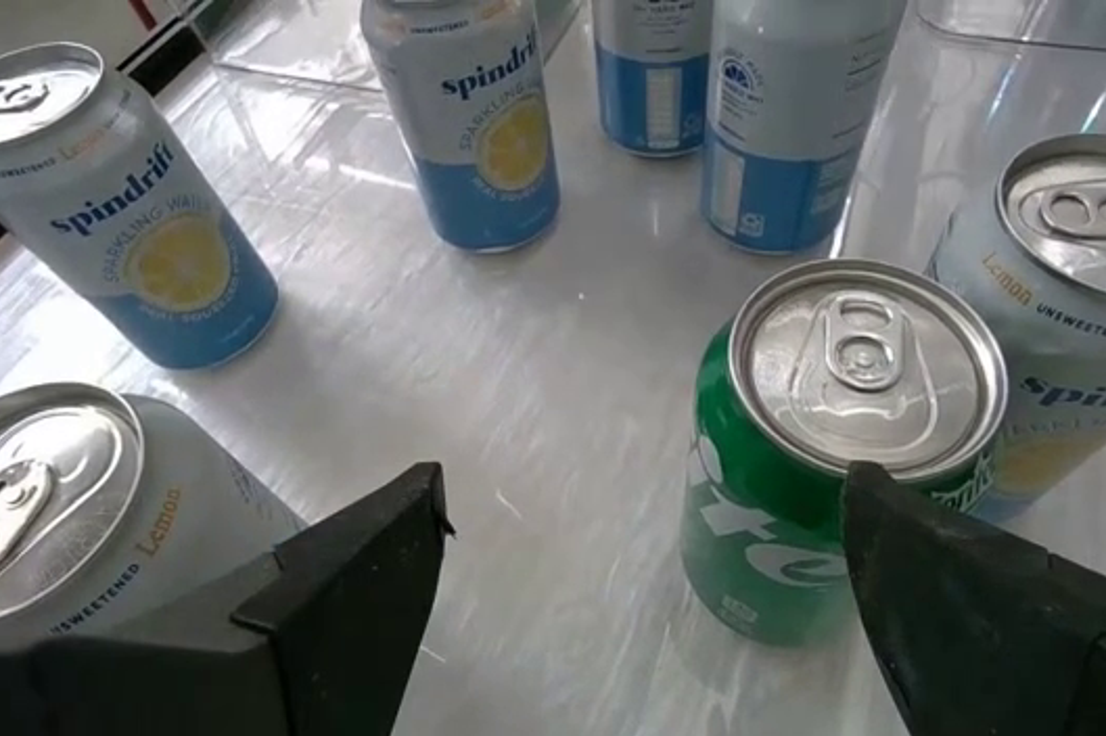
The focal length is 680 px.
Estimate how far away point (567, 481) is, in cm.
26.9
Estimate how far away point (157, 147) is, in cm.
23.8
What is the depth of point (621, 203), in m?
0.348
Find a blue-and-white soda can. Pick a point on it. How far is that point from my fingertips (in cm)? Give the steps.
Where the fingertips would meet: pixel (647, 501), depth ≈ 11.0 cm
Blue-and-white soda can: pixel (799, 49), depth ≈ 22.9 cm
Ahead = object depth − fingertip depth = 22.9 − 11.0 = 11.9 cm
Right of the fingertips ≈ 6.3 cm
Down from the fingertips ≈ -13.2 cm
Distance = √(ahead² + right² + down²) = √(11.9² + 6.3² + (-13.2)²) = 18.9 cm
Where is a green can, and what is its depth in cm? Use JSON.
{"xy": [851, 366], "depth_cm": 14.0}
